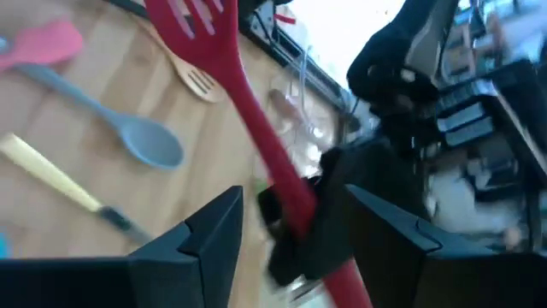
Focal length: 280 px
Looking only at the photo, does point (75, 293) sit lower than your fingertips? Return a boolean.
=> true
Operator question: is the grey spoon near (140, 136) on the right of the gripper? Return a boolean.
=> false
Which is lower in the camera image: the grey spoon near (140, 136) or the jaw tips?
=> the jaw tips
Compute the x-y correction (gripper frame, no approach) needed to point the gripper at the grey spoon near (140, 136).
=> left 7.0in, down 2.0in
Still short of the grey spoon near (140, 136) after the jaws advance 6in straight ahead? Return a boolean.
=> true
